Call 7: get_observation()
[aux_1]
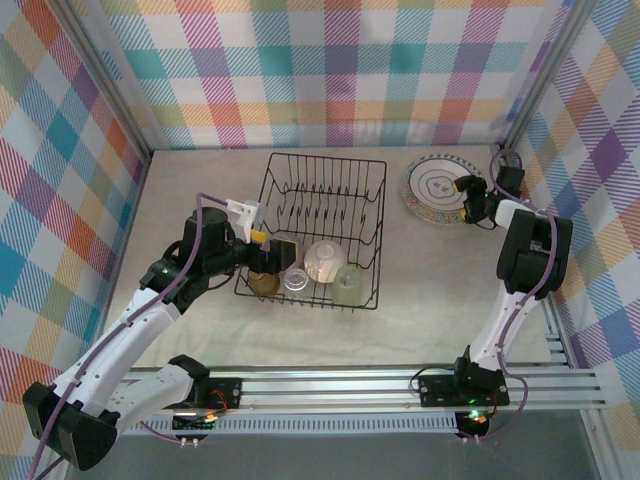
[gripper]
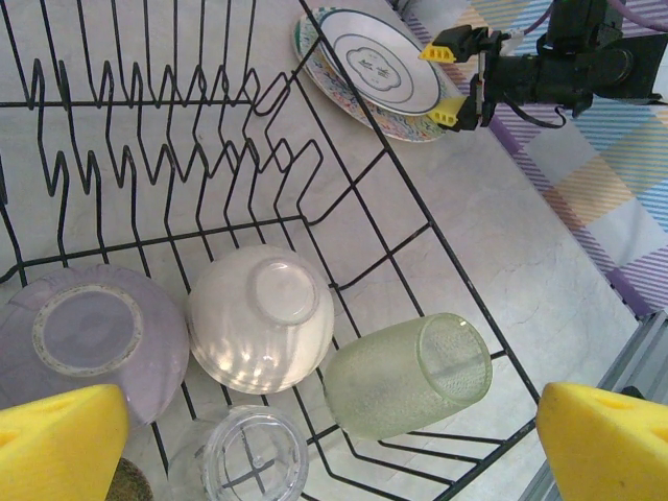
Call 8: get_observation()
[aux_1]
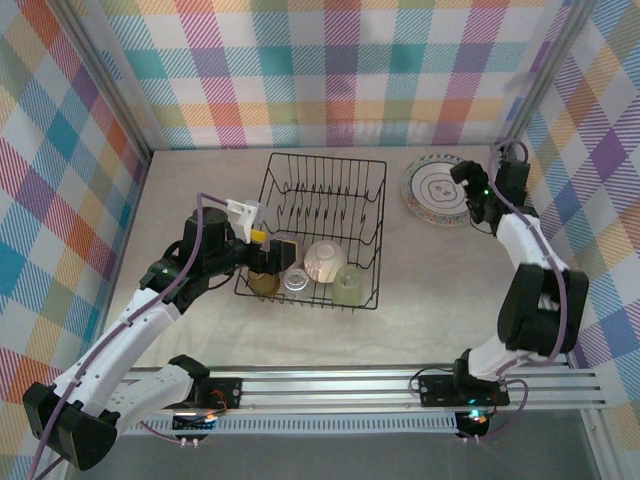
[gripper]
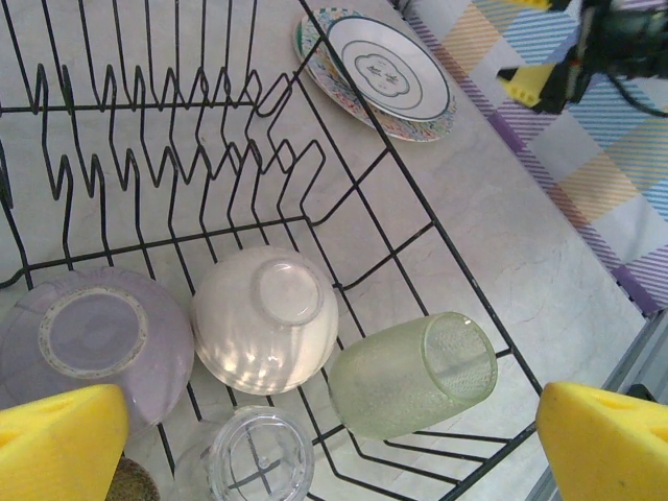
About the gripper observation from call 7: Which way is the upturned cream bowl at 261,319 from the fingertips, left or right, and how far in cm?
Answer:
Probably 4.3 centimeters to the left.
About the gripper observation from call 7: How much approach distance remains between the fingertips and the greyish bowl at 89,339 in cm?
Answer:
About 10.3 centimeters along the axis.
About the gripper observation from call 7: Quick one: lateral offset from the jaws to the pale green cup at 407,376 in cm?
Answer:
4.7 centimeters to the right, more or less.
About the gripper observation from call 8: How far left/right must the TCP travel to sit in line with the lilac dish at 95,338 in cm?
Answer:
It comes to 12.3 centimeters to the left.
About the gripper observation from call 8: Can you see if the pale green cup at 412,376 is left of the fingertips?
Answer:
No.
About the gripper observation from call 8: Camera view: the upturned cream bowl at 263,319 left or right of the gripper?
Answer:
Left, judging by the image.
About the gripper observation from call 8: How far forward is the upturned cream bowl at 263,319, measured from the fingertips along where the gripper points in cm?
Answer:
The upturned cream bowl at 263,319: 15.1 centimeters.
